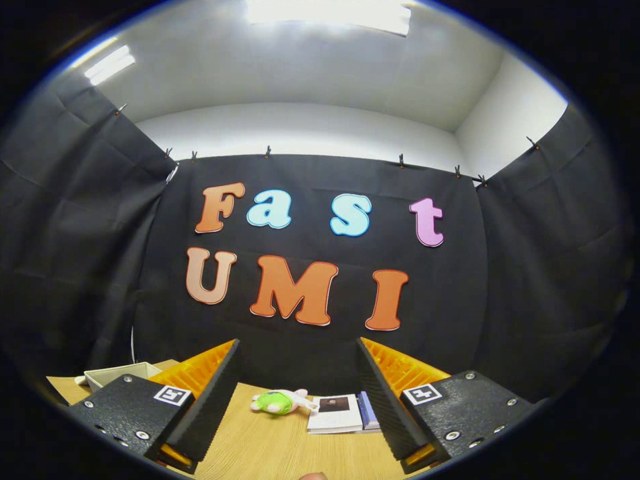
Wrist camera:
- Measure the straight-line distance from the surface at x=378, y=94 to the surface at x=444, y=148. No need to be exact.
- 95 cm.
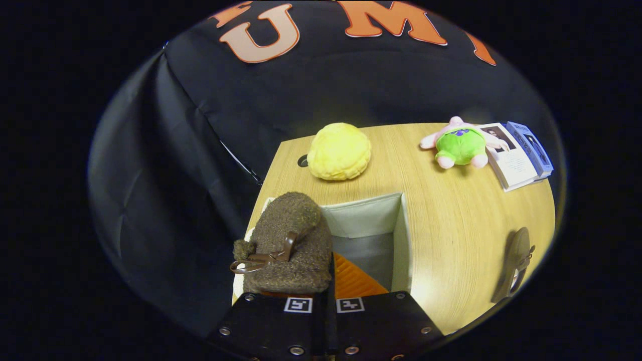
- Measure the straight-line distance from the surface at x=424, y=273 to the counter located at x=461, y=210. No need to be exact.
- 18 cm.
